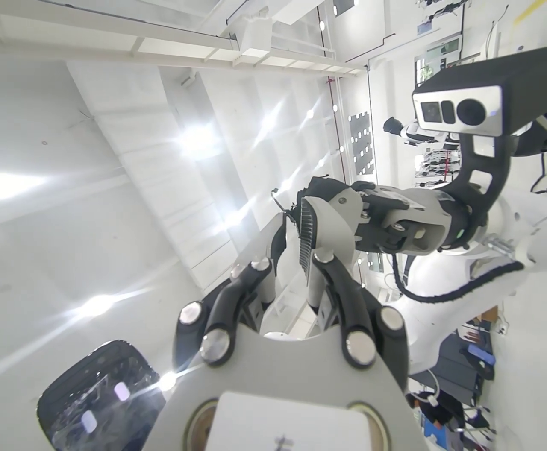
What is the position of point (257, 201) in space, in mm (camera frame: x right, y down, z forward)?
(-883, -247, 5221)

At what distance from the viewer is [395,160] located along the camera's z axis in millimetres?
6408

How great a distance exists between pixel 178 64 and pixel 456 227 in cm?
528.9

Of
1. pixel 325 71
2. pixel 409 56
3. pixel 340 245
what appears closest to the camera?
pixel 340 245

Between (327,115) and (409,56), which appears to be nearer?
(409,56)

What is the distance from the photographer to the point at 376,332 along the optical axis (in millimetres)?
66

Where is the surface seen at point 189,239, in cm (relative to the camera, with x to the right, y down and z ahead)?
(-234.2, 66.9, 444.3)

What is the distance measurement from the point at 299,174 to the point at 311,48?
3.913 m

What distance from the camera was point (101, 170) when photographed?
3.307 metres

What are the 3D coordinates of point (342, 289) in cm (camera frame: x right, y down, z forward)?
(2.1, 3.1, 7.6)

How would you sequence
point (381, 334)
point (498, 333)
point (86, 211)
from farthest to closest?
point (498, 333) → point (86, 211) → point (381, 334)

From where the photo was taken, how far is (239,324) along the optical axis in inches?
2.62

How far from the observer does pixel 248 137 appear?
16.551 ft

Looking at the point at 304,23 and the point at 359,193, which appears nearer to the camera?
the point at 359,193

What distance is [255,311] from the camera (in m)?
0.081

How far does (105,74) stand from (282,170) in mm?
3985

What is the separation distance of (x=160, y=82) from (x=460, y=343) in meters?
8.297

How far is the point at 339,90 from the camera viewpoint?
687.7 centimetres

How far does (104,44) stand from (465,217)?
4557 millimetres

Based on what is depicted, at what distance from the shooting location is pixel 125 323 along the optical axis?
3.488 m

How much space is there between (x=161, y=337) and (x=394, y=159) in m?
7.935

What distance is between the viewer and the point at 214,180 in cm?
485.0

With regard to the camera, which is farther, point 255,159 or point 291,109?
point 291,109
